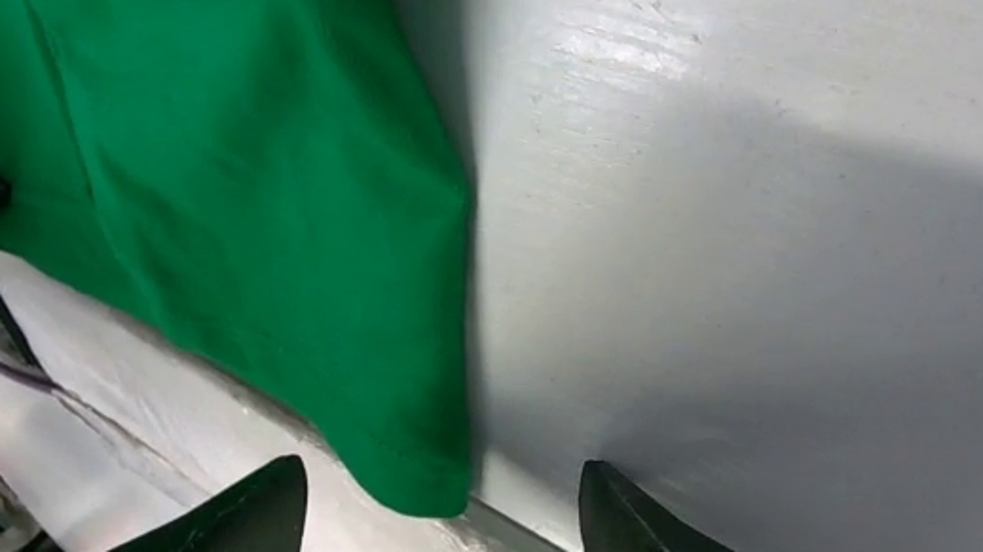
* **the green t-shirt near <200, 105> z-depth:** 0.133 metres
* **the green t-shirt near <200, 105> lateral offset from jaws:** left by 0.043 metres
